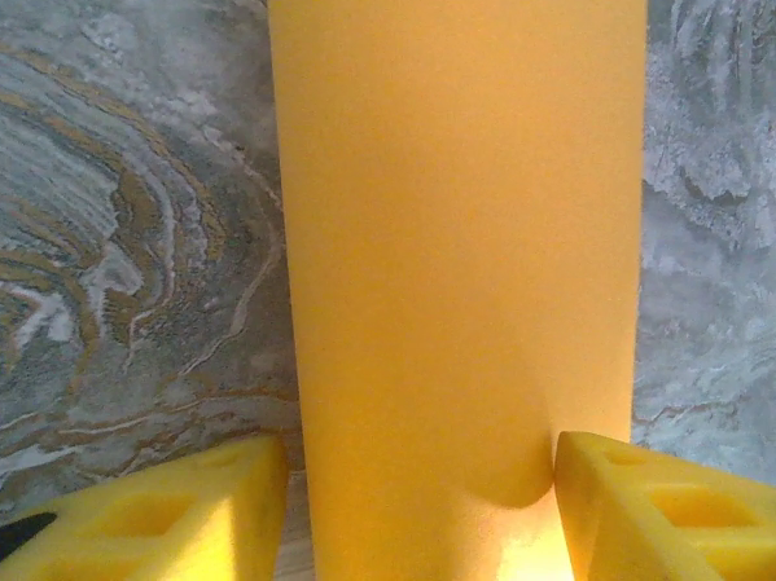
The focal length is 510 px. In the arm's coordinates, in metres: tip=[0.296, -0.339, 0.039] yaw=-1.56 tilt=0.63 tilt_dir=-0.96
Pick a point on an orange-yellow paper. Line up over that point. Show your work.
Orange-yellow paper: at (459, 96)
Spot straight below the gripper: (419, 462)
Error right in the picture: about 0.003 m
Error up in the picture: about 0.064 m
Picture right, in the arm's axes = (cos(yaw), sin(yaw)) = (cos(-1.56), sin(-1.56)) = (0.011, -1.000)
Picture up, in the arm's axes = (-sin(yaw), cos(yaw)) = (1.000, 0.011)
Move = error right * picture right + error up * picture up = 0.003 * (0.011, -1.000) + 0.064 * (1.000, 0.011) = (0.064, -0.002) m
Goal = tip + move = (0.296, -0.339) + (0.064, -0.002) = (0.360, -0.341) m
Length of the move = sqrt(0.064^2 + (-0.002)^2) = 0.064 m
Lined up already (within 0.02 m)? 0.064 >= 0.02, so no
